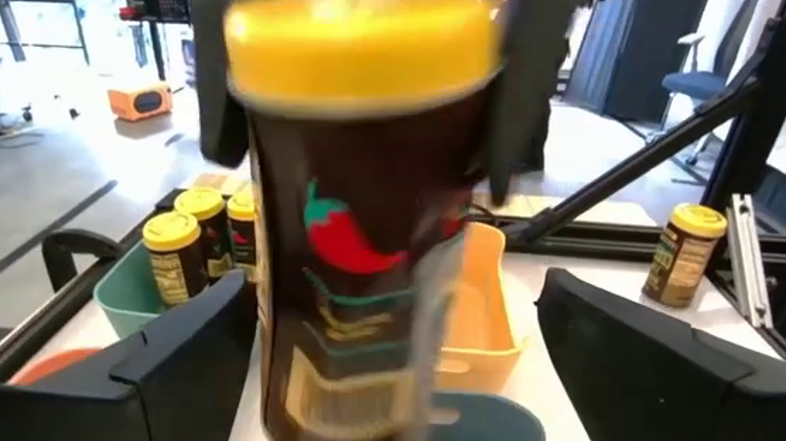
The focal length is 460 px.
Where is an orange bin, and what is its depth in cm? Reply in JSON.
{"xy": [481, 321], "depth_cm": 47.2}
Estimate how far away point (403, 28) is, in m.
0.068
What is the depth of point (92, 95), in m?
4.033
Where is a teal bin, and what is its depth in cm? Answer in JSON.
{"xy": [126, 293], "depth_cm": 42.2}
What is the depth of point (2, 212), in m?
2.430
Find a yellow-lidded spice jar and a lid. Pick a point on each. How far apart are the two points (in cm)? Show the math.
Yellow-lidded spice jar: pixel (694, 231), depth ~ 46.4 cm
Lid: pixel (170, 229), depth ~ 42.1 cm
Gap in the image plane ~ 51.8 cm
Depth gap = 46.4 - 42.1 = 4.3 cm
Straight-line distance = sqrt(gap in the image plane**2 + depth gap**2) = sqrt(51.8**2 + 4.3**2) = 52.0 cm
